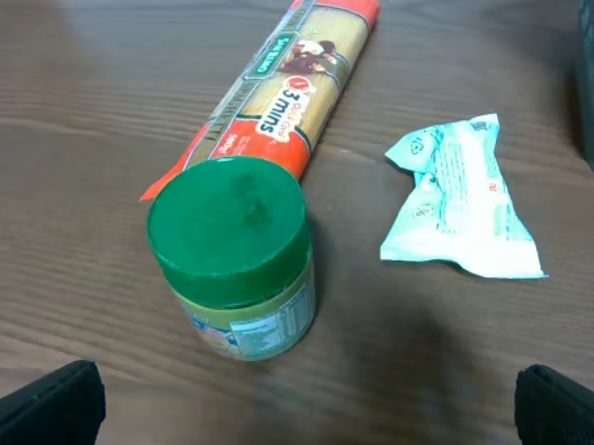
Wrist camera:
If the camera were centred on the light blue packet near [457, 224] and should pan to centre the green-lidded jar, which pan direction would be an error, left or right? right
Suppose a toss meant for the light blue packet near [457, 224] hit the green-lidded jar instead. Did it go wide to the left or right of the target, as seen by the camera? left
